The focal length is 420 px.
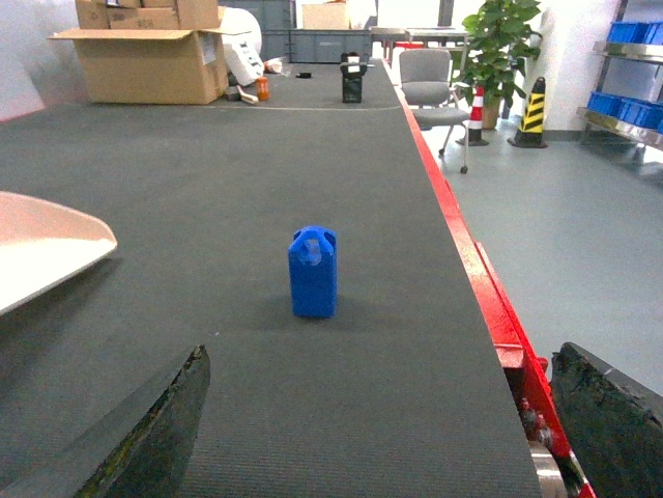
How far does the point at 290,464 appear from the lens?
31.4 centimetres

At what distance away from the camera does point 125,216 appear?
69.8 cm

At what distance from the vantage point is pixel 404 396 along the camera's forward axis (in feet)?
1.20

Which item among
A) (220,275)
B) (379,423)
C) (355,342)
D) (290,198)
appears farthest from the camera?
(290,198)

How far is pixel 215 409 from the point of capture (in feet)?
1.16

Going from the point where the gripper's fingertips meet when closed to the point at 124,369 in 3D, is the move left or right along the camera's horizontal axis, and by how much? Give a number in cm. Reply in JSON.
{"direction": "left", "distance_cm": 21.0}

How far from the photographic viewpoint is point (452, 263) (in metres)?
0.56

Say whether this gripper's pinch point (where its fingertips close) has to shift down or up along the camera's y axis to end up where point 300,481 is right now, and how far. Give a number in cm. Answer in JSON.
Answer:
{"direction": "down", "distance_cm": 14.1}

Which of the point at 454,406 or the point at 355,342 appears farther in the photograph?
the point at 355,342

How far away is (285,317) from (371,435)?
0.552ft

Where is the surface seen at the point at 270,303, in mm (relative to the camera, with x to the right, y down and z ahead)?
(-76, 50, 479)

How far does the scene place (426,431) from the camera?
0.34 m

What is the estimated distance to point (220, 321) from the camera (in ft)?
1.48

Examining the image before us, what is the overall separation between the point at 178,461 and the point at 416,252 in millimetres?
527

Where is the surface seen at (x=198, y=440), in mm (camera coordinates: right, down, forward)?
(-110, 144, 329)

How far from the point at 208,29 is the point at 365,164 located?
0.92 metres

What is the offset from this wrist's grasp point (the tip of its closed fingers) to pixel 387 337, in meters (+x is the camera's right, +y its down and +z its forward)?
(0.044, 0.058, 0.327)

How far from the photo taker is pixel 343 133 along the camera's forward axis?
1.16 m

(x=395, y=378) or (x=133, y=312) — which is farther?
(x=133, y=312)

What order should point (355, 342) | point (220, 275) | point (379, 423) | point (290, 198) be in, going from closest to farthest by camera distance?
1. point (379, 423)
2. point (355, 342)
3. point (220, 275)
4. point (290, 198)

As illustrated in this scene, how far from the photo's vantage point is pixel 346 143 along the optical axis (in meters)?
1.08

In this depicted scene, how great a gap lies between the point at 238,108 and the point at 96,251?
1.06 meters

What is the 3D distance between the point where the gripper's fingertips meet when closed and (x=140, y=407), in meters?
0.05

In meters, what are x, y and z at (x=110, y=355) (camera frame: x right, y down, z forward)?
(-0.224, 0.094, 0.409)

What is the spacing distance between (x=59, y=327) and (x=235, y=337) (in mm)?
194

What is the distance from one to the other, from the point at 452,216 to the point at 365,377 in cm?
41.1

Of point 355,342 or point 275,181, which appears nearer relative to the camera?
point 355,342
